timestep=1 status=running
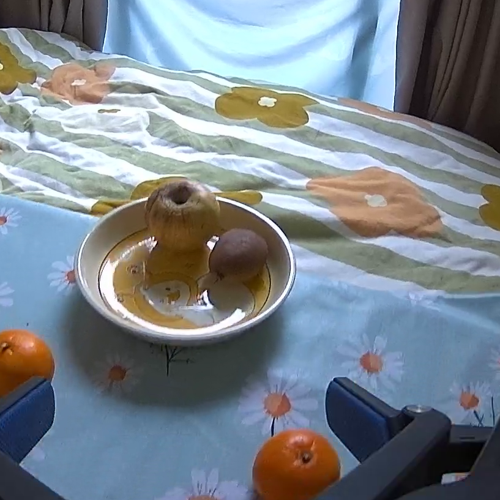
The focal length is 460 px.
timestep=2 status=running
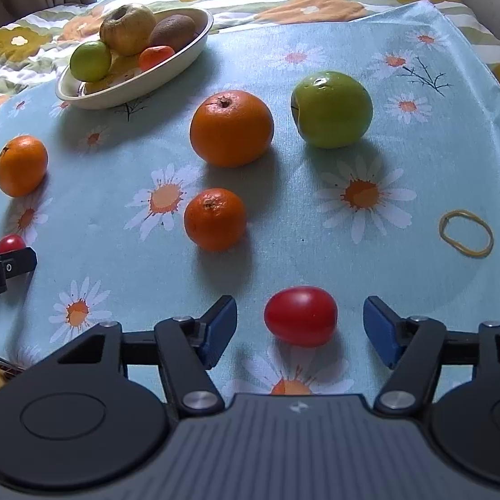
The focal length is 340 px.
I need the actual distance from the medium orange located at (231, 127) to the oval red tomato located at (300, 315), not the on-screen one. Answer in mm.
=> About 127 millimetres.
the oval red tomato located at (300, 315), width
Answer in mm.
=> About 31 millimetres.
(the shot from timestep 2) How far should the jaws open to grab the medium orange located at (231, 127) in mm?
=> About 57 millimetres.
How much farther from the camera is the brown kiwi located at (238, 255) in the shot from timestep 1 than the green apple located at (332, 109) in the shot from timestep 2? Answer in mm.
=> 208 millimetres.
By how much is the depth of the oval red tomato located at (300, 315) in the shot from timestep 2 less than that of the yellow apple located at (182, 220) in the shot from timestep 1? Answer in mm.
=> 286 millimetres.
